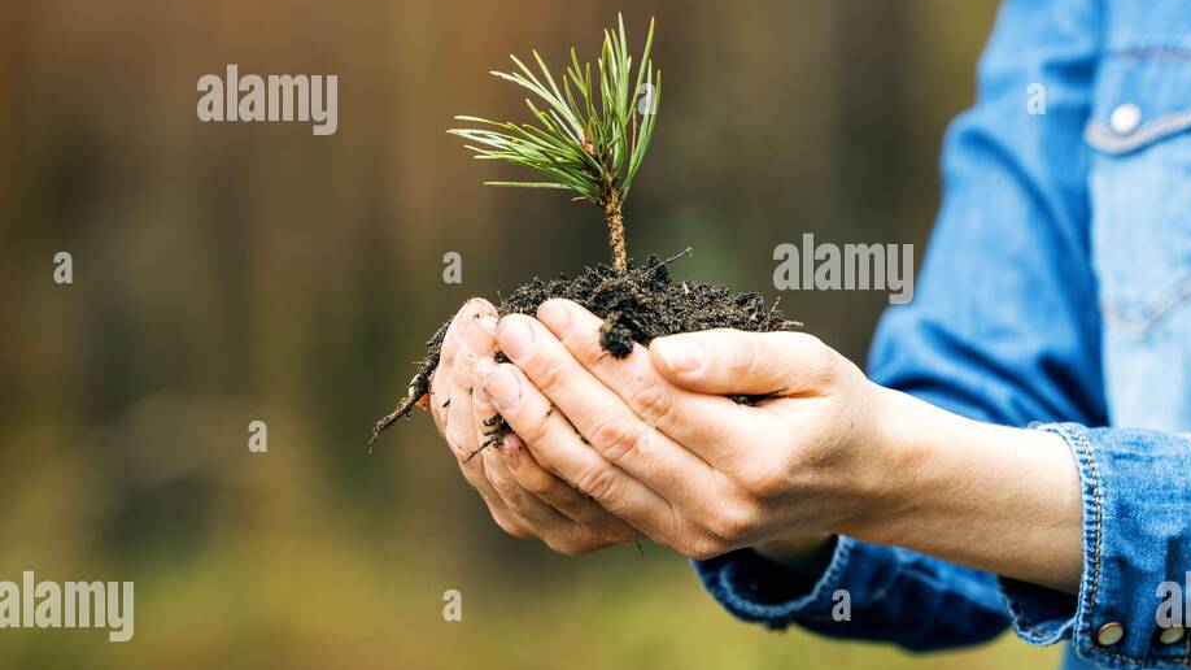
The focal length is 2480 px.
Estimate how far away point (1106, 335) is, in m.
1.155
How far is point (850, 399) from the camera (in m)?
0.894
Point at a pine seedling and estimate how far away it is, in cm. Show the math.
Position in the image: (579, 130)
Opposite edges: (524, 187), (653, 18)
Apparent size = √((653 - 524)² + (187 - 18)²) = 213 px
Physical size ≈ 8.5 cm
Depth = focal length × physical size / apparent size = 2480 × 8.5 / 213 = 99.0 cm
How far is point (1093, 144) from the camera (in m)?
1.187
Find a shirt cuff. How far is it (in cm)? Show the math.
Position in the image: (1131, 548)
Opposite edges: (1089, 660), (1178, 435)
Apparent size = √((1178 - 1089)² + (660 - 435)²) = 242 px
Physical size ≈ 9.3 cm
Depth = focal length × physical size / apparent size = 2480 × 9.3 / 242 = 95.3 cm
